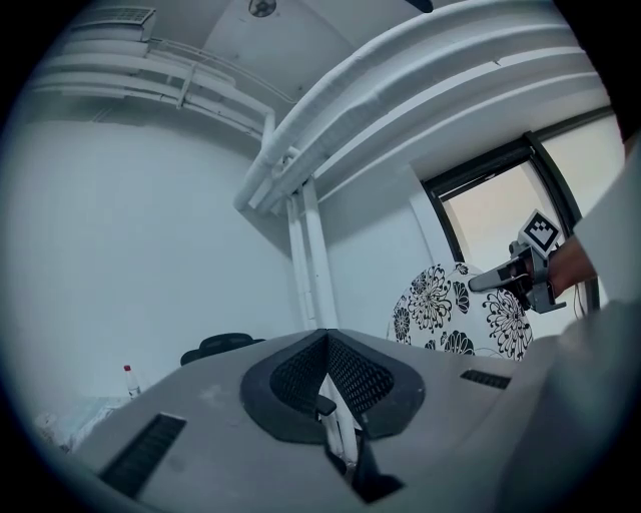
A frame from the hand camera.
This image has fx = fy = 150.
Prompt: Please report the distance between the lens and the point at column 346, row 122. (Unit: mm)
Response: About 609 mm

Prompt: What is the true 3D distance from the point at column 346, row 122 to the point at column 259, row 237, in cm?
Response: About 97 cm

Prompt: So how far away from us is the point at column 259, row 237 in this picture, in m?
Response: About 1.14 m

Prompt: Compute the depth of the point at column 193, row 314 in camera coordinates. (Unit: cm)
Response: About 66 cm

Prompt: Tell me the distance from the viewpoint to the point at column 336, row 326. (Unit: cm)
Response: About 76 cm

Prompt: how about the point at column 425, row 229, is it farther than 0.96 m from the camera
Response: Nope

